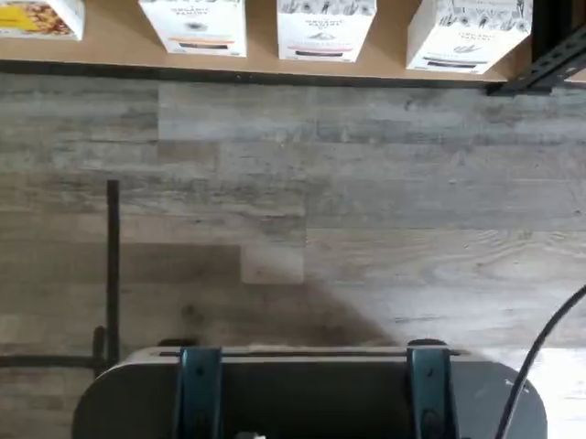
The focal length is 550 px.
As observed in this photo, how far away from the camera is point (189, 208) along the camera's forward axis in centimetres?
91.8

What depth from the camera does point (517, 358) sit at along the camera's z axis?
36.75 inches

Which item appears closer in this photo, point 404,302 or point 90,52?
point 90,52

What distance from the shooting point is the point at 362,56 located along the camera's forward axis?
0.866 m

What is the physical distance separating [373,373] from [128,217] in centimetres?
51.9

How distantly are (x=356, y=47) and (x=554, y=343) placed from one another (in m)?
0.591

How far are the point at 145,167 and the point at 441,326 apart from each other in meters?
0.560

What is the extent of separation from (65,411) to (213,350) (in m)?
0.489

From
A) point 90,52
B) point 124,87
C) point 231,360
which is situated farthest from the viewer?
point 124,87

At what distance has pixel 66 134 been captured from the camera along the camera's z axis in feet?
3.000

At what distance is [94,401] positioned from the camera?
580 mm

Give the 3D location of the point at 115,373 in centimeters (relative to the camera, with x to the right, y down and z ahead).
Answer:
(-19.4, 15.1, 58.3)

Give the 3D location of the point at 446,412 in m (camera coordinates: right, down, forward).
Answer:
(0.147, 0.184, 0.560)

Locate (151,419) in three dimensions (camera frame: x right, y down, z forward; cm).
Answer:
(-15.5, 19.7, 57.7)

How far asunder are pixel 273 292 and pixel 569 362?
516 mm

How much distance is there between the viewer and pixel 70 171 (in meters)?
0.913

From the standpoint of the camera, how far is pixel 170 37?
785mm

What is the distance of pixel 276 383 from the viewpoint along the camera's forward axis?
581 millimetres

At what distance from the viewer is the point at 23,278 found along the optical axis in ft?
2.979

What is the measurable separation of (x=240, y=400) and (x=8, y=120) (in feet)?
2.103

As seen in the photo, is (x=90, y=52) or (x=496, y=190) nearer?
(x=90, y=52)

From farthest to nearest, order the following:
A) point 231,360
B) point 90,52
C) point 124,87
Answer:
point 124,87 → point 90,52 → point 231,360
